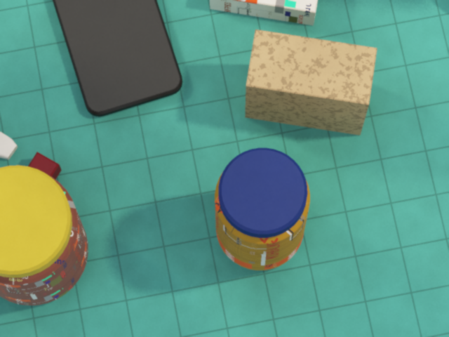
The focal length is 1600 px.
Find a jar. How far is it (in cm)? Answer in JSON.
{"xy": [261, 208], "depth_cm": 102.1}
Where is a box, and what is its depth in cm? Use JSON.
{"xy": [309, 82], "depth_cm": 108.3}
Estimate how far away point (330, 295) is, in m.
1.12
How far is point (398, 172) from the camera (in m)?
1.15
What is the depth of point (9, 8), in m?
1.18
